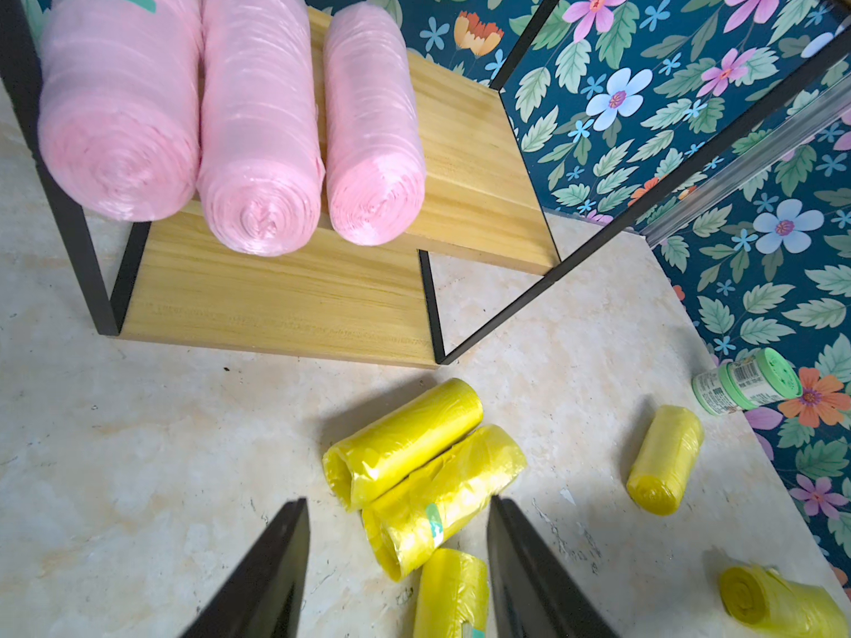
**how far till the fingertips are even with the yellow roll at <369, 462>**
Approx. 13.3 cm.

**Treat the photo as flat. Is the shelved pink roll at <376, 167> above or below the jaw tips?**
Above.

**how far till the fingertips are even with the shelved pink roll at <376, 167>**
Approx. 10.4 cm.

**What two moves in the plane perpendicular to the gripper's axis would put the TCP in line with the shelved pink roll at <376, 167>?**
Left 1.2 cm, up 6.6 cm.

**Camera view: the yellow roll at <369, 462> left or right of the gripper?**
Left.

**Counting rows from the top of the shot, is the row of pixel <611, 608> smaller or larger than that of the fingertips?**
Larger.

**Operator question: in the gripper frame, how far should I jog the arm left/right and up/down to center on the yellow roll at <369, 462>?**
Left 2.6 cm, down 13.1 cm.

